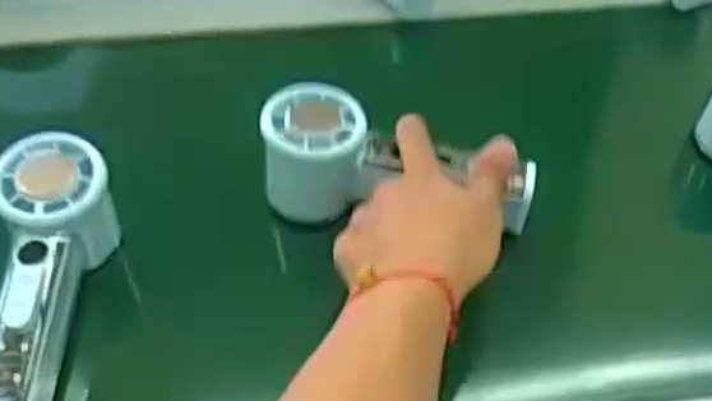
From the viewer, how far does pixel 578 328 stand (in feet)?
4.61

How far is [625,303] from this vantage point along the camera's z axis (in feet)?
4.45

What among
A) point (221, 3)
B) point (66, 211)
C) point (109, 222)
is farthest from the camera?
point (221, 3)

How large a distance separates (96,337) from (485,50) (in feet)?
3.49

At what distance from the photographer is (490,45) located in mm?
1454

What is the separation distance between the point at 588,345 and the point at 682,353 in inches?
5.72

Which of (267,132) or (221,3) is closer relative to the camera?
(267,132)

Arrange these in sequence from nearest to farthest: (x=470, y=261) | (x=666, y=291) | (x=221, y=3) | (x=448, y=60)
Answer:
1. (x=470, y=261)
2. (x=221, y=3)
3. (x=666, y=291)
4. (x=448, y=60)

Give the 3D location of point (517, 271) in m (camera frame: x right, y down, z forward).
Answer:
(0.263, 0.115, 1.438)

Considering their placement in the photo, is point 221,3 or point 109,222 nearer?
point 109,222

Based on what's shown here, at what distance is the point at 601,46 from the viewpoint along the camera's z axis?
4.456 feet

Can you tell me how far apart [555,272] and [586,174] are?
0.16 m

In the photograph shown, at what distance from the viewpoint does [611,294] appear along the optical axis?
1368 mm

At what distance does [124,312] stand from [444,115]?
1.05m

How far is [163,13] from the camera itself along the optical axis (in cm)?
64.0

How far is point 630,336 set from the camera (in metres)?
1.36

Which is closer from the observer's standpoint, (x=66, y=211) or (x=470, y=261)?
(x=470, y=261)

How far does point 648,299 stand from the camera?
1.34 meters

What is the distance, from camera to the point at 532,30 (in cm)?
140.7

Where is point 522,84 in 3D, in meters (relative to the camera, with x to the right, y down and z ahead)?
(0.272, -0.188, 1.455)

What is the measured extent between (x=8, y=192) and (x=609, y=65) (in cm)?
108.3

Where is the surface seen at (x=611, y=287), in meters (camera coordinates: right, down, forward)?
(0.398, 0.136, 1.368)

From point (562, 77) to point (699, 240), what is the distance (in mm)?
335
